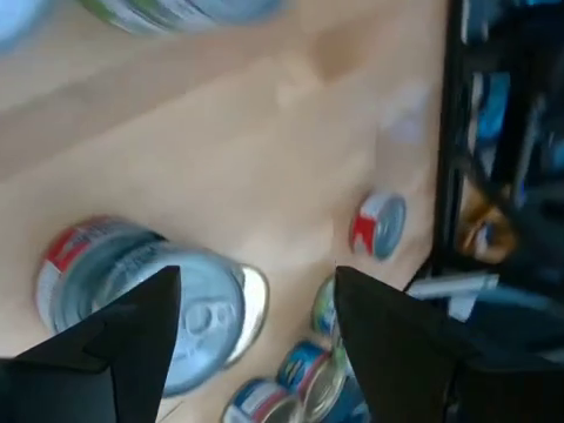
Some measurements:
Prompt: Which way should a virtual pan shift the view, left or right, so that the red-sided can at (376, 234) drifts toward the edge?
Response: left

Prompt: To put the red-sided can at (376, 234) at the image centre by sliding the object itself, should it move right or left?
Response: left

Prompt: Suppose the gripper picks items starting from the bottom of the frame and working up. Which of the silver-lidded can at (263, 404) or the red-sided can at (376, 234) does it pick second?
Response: the red-sided can

